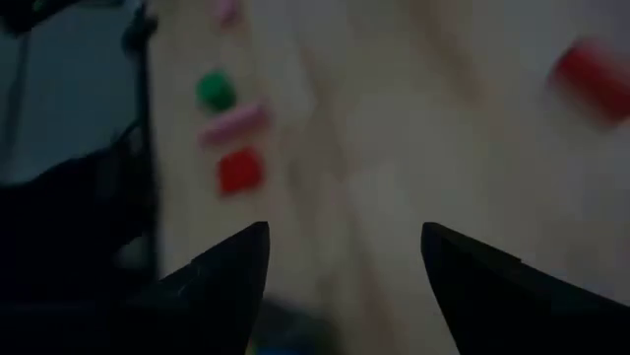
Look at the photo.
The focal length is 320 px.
(1) Would the fingertips go beyond being level with the red block at (241,163) if the gripper moved 40 centimeters the way it points?
Solution: Yes.
(2) which direction should the gripper slide sideways so it gets farther from the red block at (241,163)?
Solution: Right.
(3) Is the gripper's fingertip position past the pink bar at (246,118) after moving 31 centimeters forward?
Solution: Yes.
(4) Moving the gripper left: does that take it toward the pink bar?
Solution: Yes.
